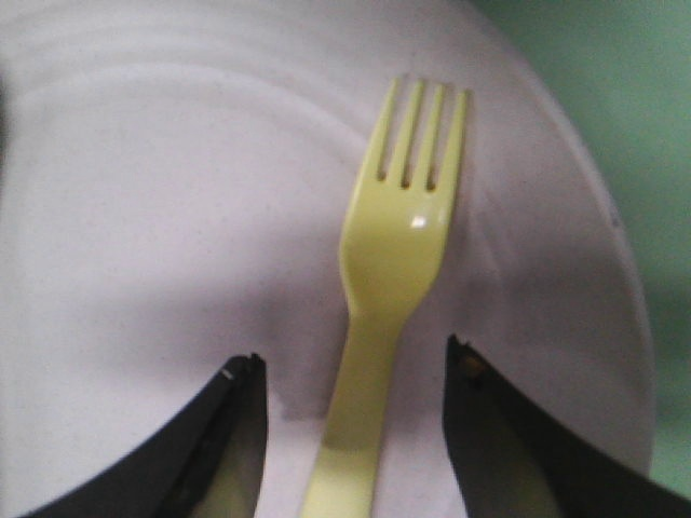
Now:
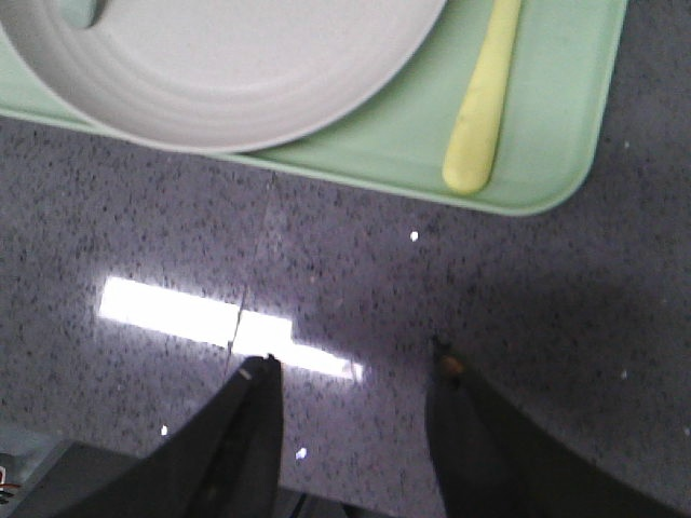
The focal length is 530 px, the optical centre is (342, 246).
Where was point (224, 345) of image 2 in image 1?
out of view
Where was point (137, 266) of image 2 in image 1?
out of view
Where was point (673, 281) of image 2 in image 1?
out of view
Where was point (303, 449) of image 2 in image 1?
out of view
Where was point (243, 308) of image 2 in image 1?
out of view
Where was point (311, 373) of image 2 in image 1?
out of view
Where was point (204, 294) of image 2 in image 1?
out of view
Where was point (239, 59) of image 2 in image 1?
out of view
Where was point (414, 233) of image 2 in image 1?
out of view
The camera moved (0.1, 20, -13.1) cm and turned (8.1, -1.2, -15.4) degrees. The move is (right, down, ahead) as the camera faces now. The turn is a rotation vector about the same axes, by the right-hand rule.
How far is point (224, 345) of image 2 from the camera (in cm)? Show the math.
In image 1: out of view, so can't triangulate
Depth by eye: about 26.4 cm
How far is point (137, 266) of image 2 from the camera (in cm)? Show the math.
In image 1: out of view, so can't triangulate
Depth by eye: about 26.9 cm
